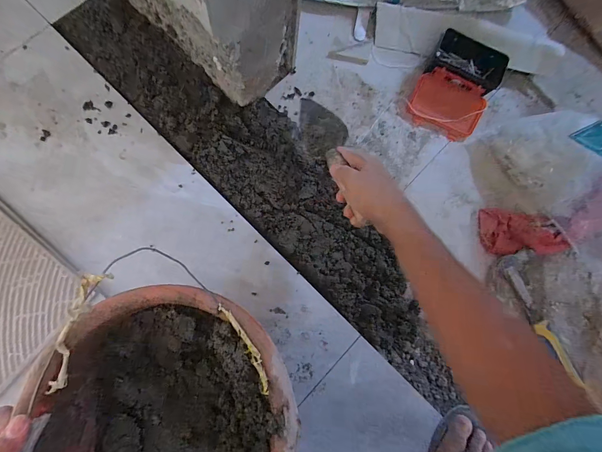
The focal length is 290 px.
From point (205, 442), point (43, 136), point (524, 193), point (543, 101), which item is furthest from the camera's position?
point (543, 101)

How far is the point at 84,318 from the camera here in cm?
29.6

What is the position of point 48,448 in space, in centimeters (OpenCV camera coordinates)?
(-26.4, 23.3, 30.7)

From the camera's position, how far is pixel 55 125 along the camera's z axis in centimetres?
51.9

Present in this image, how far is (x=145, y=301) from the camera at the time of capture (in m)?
0.309

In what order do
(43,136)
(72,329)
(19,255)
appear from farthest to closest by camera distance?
(43,136) > (19,255) > (72,329)

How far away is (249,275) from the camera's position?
51.5 centimetres

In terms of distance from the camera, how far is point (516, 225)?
56.5 cm

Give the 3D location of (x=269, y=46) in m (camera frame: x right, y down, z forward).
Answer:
(-0.048, -0.272, 0.449)

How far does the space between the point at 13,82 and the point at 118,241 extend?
345mm

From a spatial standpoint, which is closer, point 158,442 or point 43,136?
point 158,442

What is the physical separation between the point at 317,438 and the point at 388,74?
2.272 ft

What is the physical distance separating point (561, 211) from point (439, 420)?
453mm

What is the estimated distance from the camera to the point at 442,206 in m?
0.582

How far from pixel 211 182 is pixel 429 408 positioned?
0.544 metres

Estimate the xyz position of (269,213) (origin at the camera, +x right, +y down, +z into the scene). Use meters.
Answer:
(-0.057, -0.023, 0.533)

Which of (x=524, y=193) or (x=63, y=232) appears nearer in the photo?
(x=63, y=232)

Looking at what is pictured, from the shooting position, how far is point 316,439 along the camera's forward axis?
0.485m

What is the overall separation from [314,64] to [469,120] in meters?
0.332

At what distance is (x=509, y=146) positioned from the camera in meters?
0.569

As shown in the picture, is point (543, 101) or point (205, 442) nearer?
point (205, 442)

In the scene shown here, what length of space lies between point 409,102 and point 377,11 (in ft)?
0.639

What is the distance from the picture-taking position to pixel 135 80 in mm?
541
